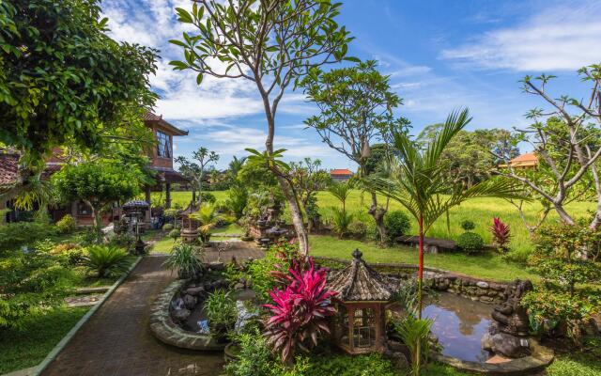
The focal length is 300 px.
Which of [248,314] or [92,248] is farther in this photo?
[92,248]

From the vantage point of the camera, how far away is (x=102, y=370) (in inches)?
172

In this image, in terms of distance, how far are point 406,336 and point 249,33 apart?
16.7ft

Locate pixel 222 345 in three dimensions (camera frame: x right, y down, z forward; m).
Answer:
(-1.26, 2.52, 4.87)

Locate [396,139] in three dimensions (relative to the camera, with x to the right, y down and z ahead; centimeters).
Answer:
(122, -61, 386)

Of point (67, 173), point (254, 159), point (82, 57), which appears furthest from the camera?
point (67, 173)

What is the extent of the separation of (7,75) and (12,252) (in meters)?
2.91

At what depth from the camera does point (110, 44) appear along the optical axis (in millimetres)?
5551

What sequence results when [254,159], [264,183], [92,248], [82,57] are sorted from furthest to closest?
[264,183] > [92,248] > [82,57] > [254,159]

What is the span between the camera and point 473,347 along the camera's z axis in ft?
18.1

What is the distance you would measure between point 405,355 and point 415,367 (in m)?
0.44

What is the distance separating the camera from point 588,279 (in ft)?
15.3

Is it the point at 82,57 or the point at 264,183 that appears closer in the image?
the point at 82,57

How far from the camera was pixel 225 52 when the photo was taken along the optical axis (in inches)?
189

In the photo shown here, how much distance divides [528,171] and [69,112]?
11153 millimetres

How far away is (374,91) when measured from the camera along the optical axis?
12.1m

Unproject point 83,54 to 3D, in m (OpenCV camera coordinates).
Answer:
(-3.16, -1.93, 4.42)

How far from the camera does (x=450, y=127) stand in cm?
368

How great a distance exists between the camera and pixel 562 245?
486 cm

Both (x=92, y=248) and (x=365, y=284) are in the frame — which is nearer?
(x=365, y=284)

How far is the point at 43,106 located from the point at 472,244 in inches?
479

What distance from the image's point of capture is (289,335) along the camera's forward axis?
3.83 meters

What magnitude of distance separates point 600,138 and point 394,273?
6554mm
